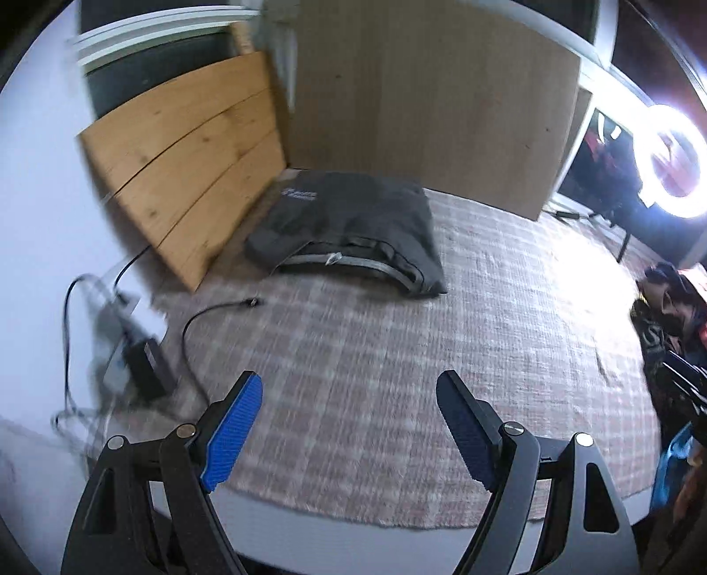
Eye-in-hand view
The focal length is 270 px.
distance from the large plain panel at (420,111) to the black power adapter at (148,367) (cm) ... 57
the slatted wooden board at (186,177) vs the black power adapter at (148,367) farther ... slatted wooden board
nearest pick (the folded dark grey garment at (354,230), the plaid rug at (398,354)) ... plaid rug
